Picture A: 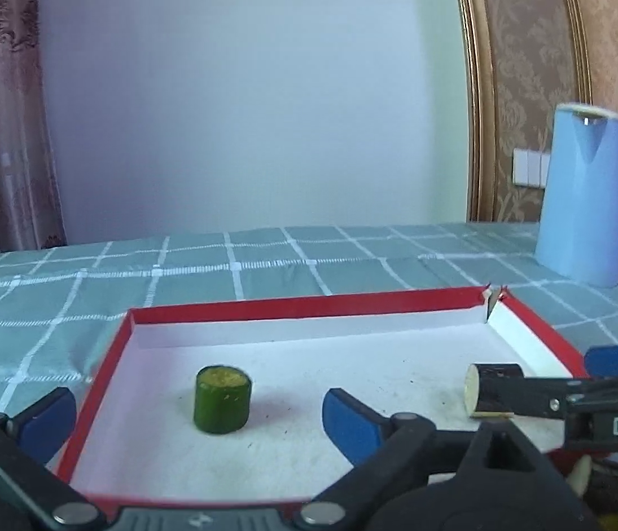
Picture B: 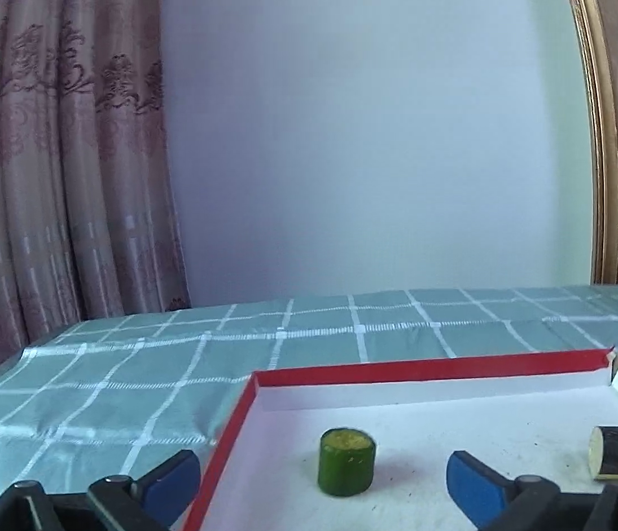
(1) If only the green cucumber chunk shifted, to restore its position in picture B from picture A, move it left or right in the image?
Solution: right
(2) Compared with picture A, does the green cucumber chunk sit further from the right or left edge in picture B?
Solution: left
